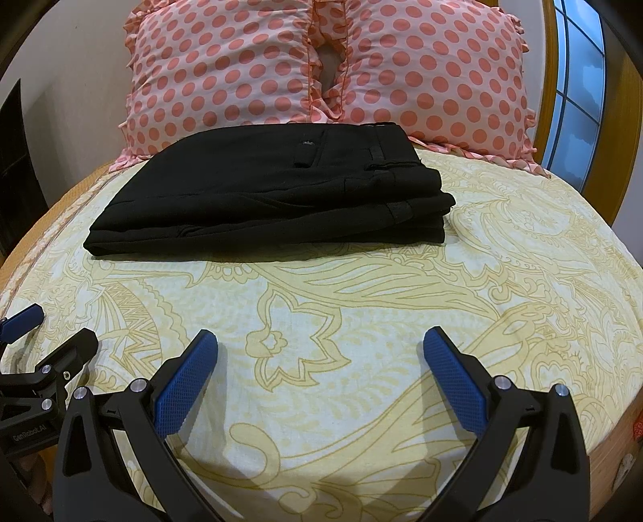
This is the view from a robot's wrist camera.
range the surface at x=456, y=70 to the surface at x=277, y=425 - 493 millimetres
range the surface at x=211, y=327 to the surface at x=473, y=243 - 196 millimetres
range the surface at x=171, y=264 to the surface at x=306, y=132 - 223 millimetres
